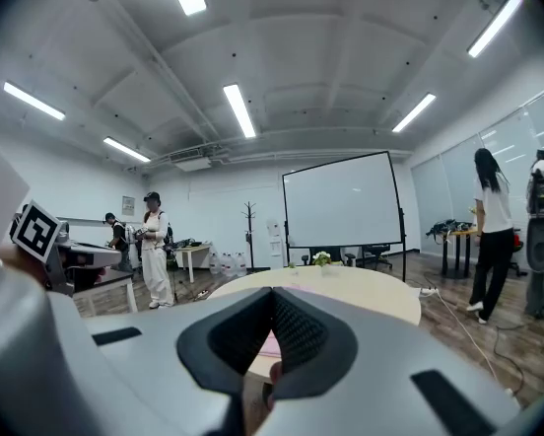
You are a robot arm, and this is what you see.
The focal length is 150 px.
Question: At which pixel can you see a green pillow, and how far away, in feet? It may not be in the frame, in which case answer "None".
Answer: None

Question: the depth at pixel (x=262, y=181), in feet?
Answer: 12.3 ft

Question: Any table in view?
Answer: Yes

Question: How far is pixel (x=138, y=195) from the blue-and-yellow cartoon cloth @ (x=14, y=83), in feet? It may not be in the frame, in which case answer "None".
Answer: None

